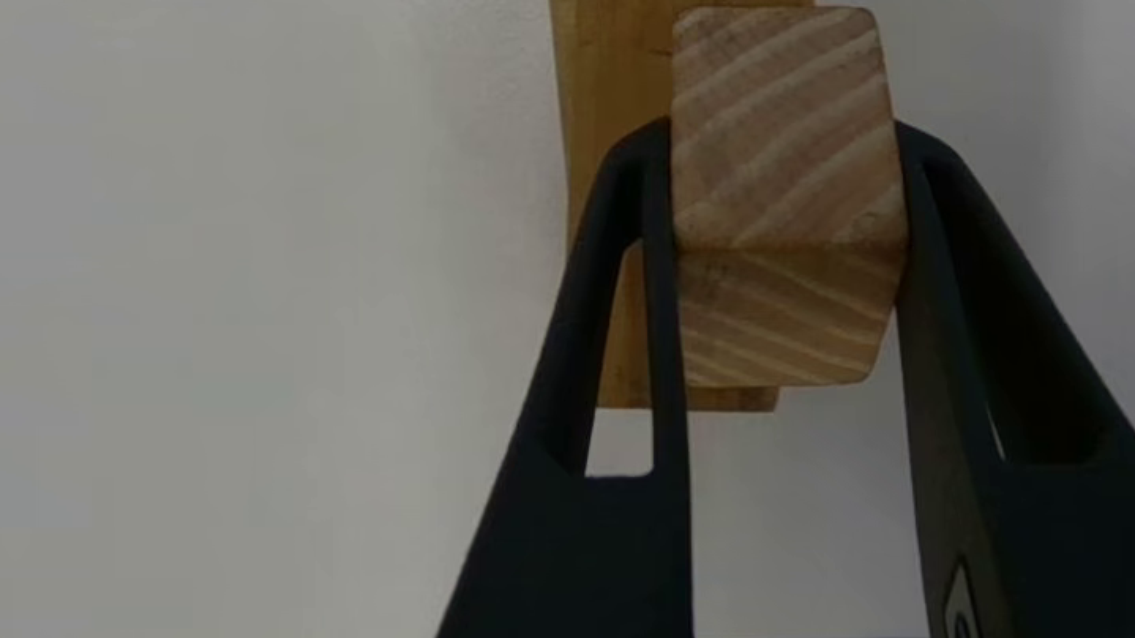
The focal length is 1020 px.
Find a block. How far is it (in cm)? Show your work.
Pixel: (785, 157)
Edge pixels: (783, 9), (795, 386)
Span in the image = √((795 − 783)² + (386 − 9)²) = 377 px
True span ≈ 4.5 cm
Distance from the camera = focal length × true span / span in the image = 1020 × 4.5 / 377 = 12.2 cm
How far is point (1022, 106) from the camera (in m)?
0.171
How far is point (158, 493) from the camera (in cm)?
18.2
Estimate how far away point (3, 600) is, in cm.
18.6
